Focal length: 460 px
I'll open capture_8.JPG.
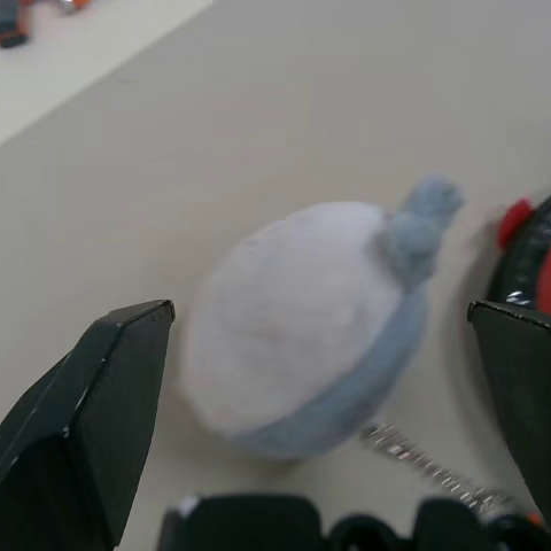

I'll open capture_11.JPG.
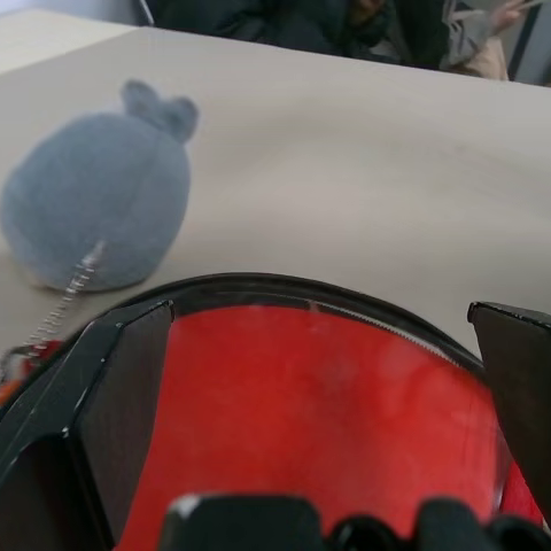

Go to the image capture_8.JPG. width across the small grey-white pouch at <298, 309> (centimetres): 6.5
